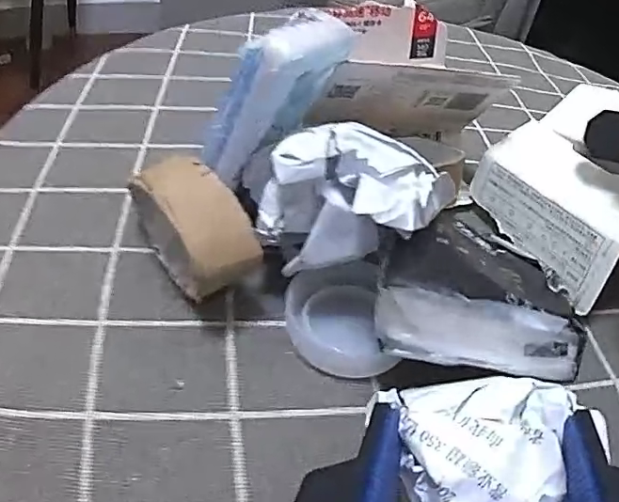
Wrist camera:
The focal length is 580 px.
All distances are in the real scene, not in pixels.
### Quick check: how far is point (150, 243) from point (103, 170)? Tell me briefly.
The 3D distance between point (150, 243) and point (103, 170) comes to 2.0 inches.

### Quick check: how far is point (610, 58) from point (603, 27)? Tell me briefly.
The 3D distance between point (610, 58) and point (603, 27) comes to 4.5 inches.

### Quick check: how far is point (454, 17) from point (72, 49)? Tell me briefly.
The 3D distance between point (454, 17) and point (72, 49) comes to 41.7 inches.

### How far is point (454, 17) from me, looking through this camera? Tell me briefly.
The camera's distance to point (454, 17) comes out to 44.2 inches.

### What depth does the camera see point (150, 243) at? Tell me briefly.
Judging by eye, point (150, 243) is 7.7 inches from the camera.

